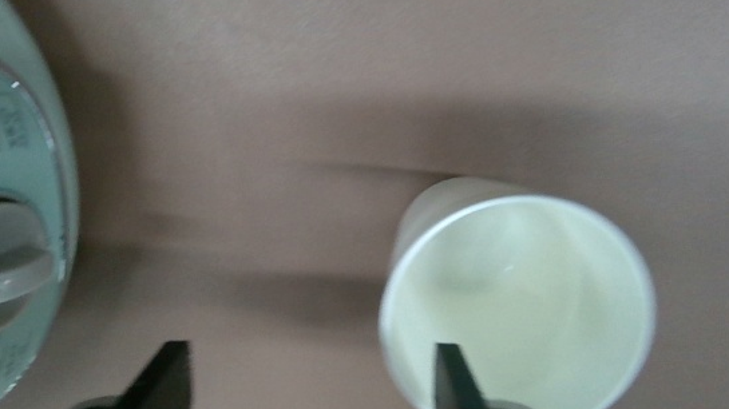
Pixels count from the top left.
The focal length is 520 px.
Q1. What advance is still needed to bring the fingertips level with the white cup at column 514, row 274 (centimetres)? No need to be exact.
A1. 6 cm

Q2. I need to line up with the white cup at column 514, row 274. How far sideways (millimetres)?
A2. 83 mm to the right

